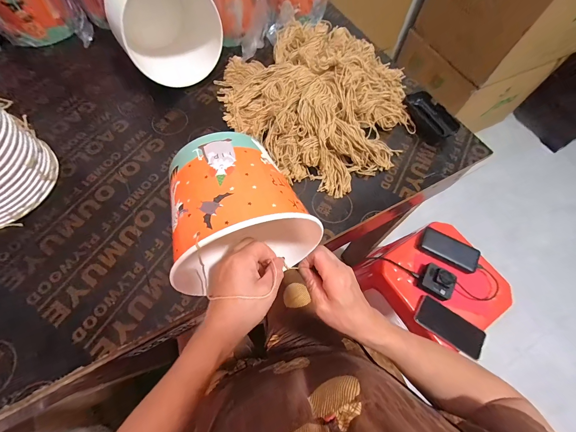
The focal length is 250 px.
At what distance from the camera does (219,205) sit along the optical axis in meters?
0.225

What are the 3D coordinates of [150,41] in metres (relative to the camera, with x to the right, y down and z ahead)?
(-0.278, -0.353, 0.511)

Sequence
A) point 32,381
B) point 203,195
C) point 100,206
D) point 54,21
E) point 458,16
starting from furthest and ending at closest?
point 458,16 > point 54,21 > point 100,206 > point 32,381 > point 203,195

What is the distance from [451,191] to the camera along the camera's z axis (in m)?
1.422

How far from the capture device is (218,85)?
1.631 ft

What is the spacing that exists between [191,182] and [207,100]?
310 mm

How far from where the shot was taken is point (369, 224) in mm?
737

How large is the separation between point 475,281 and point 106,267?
0.837m

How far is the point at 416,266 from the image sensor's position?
700 millimetres

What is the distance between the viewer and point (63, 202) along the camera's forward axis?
1.262 feet

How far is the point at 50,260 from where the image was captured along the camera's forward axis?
34.5 centimetres

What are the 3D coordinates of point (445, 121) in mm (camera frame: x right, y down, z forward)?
(283, -171, 455)

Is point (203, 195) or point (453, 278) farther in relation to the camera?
point (453, 278)

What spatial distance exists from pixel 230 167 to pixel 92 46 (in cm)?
56.8

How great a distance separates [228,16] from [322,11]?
219 millimetres

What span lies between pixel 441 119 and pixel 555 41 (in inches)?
35.81

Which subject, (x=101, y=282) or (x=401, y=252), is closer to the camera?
(x=101, y=282)

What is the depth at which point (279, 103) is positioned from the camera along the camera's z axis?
41.8cm

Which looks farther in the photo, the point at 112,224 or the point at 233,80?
the point at 233,80

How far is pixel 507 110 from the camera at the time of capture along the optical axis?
116.5 cm

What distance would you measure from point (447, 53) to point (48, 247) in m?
1.394

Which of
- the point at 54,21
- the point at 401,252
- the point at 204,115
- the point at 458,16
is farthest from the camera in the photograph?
the point at 458,16

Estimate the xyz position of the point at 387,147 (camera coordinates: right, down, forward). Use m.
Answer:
(0.168, -0.116, 0.429)
